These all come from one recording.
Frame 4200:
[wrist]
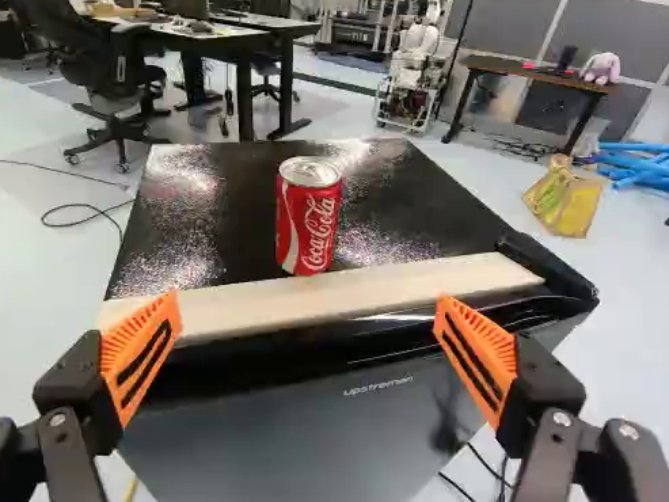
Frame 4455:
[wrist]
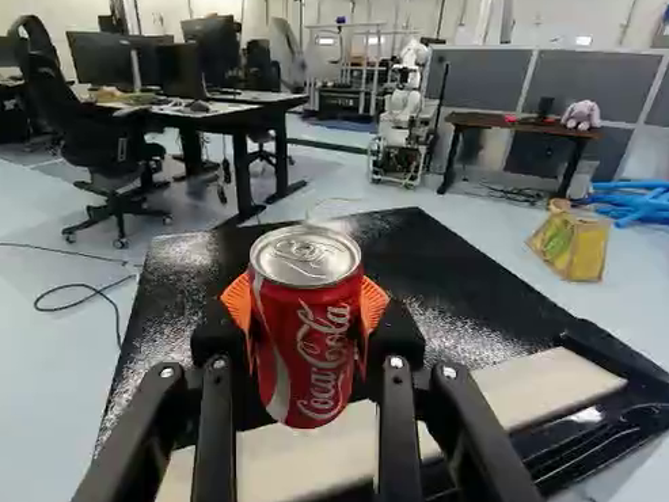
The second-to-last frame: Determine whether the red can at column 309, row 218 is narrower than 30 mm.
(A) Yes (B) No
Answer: B
